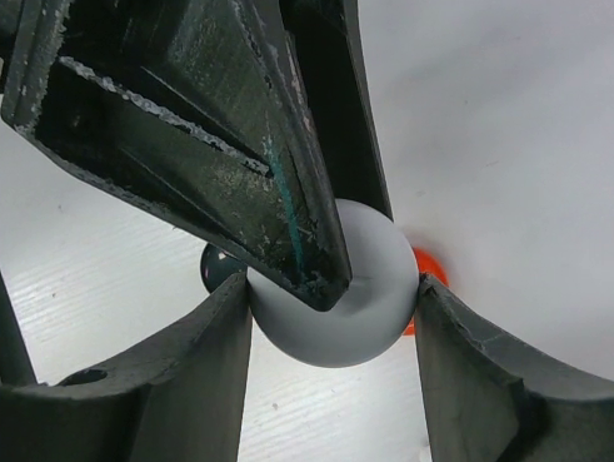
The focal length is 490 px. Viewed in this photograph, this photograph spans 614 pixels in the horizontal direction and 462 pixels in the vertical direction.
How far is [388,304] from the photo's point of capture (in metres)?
0.130

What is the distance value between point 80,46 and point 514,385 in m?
0.103

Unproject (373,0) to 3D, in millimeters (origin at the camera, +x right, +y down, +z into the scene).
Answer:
(40, -137, 287)

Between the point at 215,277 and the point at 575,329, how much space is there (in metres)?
0.203

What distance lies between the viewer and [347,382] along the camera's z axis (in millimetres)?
286

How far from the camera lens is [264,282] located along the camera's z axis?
0.440 feet

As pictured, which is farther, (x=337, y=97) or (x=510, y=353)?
(x=337, y=97)

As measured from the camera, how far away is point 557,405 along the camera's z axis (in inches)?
2.04

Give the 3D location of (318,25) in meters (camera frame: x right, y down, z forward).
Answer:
(0.003, -0.057, 0.135)

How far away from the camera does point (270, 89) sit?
0.328 feet

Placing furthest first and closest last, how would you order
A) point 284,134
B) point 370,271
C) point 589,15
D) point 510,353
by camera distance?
point 589,15 → point 370,271 → point 284,134 → point 510,353

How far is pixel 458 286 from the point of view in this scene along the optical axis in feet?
0.891

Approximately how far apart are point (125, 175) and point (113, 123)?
1.3 centimetres

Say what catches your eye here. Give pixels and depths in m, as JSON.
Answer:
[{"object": "white charging case", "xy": [354, 333], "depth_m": 0.133}]

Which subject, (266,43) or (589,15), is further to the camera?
(589,15)

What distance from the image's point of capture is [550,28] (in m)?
0.263

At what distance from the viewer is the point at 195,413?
0.088 m

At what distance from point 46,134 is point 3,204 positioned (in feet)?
0.914
